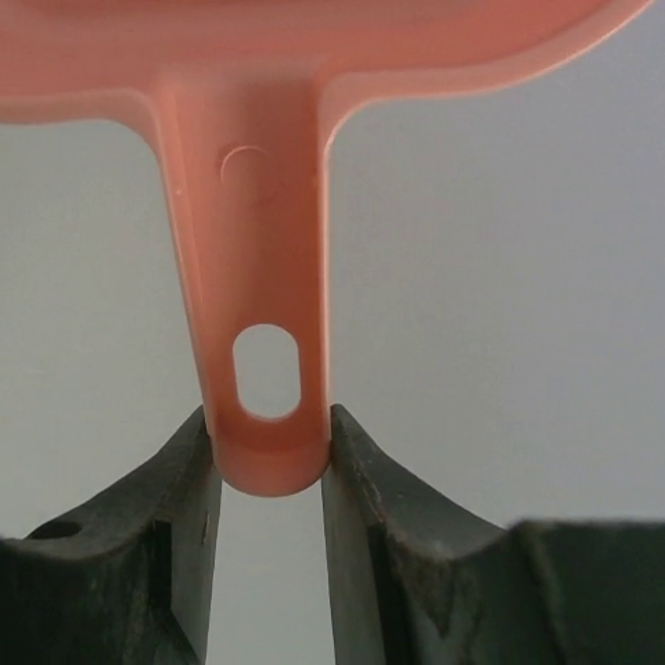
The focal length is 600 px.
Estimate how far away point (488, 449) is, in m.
0.268
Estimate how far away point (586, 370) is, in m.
0.260
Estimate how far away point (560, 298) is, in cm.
25.8
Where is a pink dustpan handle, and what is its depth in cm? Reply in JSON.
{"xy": [241, 146], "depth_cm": 9.0}
